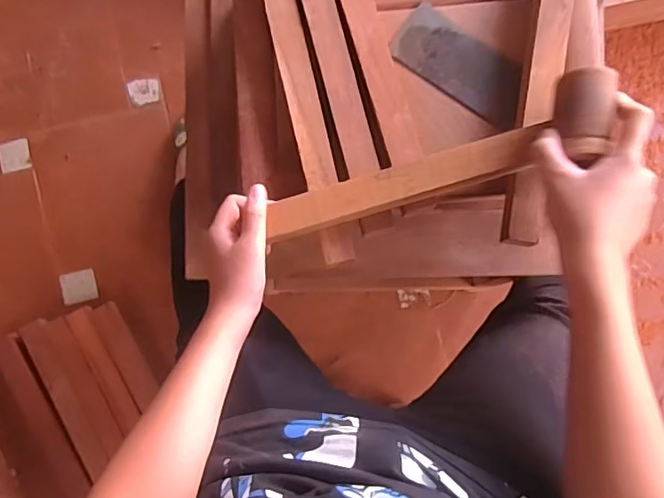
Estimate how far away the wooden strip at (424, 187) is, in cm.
50.2
